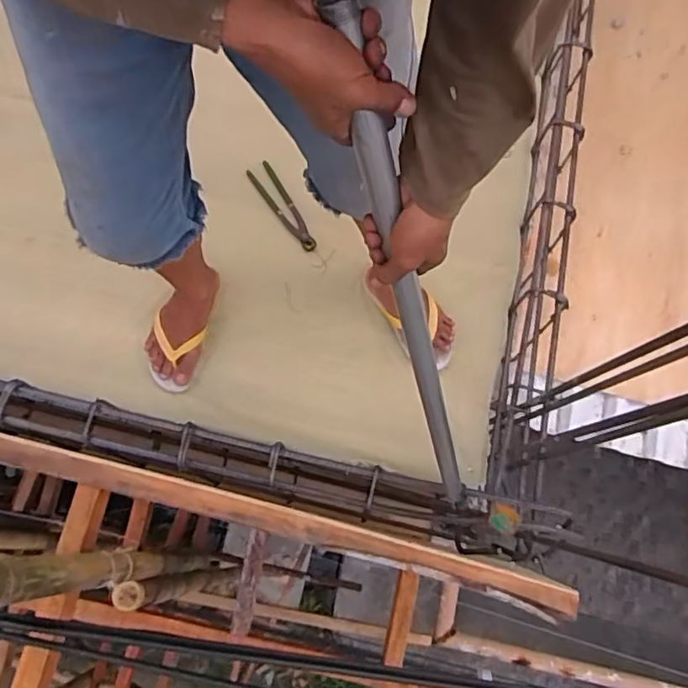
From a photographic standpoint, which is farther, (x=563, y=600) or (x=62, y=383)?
(x=62, y=383)

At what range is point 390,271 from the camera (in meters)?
0.551

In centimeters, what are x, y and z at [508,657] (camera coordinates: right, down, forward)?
(59.2, 112.7, 212.0)

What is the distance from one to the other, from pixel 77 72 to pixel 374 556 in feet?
2.613

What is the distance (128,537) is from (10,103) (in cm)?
131.4

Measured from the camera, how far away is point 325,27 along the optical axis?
15.10 inches

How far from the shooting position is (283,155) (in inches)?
50.22

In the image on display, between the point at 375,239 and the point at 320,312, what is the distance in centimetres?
65.4

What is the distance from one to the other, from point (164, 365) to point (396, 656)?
818 millimetres

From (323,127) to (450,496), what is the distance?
687mm

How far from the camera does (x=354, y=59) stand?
0.394 metres

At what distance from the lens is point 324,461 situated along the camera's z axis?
1086 millimetres

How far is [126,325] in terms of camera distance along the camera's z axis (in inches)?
45.57

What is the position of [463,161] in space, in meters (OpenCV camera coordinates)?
(0.096, -0.146, 0.470)

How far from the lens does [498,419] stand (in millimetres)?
1176

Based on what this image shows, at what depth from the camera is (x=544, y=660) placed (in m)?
2.178

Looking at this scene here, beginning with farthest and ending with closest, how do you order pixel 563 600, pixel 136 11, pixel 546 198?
pixel 546 198, pixel 563 600, pixel 136 11

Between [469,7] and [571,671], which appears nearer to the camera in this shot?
[469,7]

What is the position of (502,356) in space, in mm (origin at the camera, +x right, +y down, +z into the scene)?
(337, 26, 1254)

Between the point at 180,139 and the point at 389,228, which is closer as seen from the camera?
the point at 389,228

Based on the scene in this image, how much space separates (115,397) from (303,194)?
567 mm

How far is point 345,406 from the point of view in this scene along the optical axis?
1127mm

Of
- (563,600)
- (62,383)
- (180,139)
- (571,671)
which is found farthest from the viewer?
(571,671)
